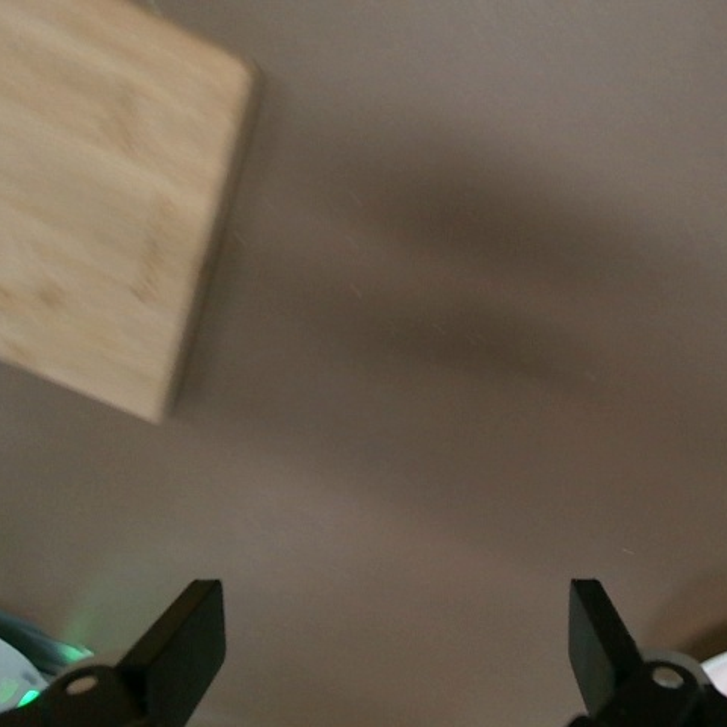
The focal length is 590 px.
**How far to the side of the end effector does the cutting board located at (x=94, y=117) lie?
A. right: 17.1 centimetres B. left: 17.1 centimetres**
B

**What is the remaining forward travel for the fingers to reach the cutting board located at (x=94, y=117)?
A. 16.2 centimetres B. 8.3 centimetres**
A

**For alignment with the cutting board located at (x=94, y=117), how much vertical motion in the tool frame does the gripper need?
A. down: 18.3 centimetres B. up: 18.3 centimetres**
B

